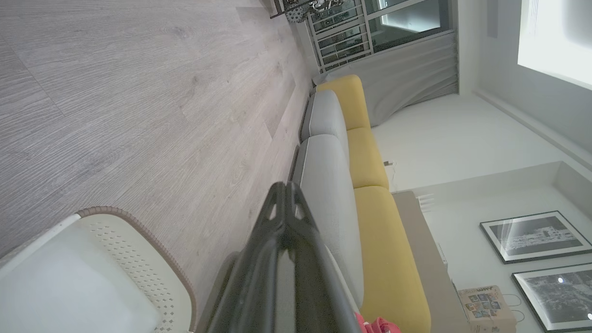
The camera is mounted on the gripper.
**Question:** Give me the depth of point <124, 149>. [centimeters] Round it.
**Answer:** Somewhere near 53 cm.

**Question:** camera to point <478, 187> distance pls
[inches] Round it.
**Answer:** Close to 92 in.

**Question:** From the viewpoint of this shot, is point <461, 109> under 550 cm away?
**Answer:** yes

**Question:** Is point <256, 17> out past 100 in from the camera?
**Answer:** no

